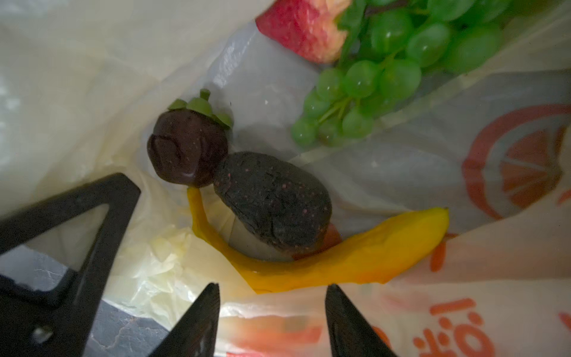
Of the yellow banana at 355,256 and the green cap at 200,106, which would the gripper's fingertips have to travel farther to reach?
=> The green cap.
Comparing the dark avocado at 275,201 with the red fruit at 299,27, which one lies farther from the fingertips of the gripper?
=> The red fruit.
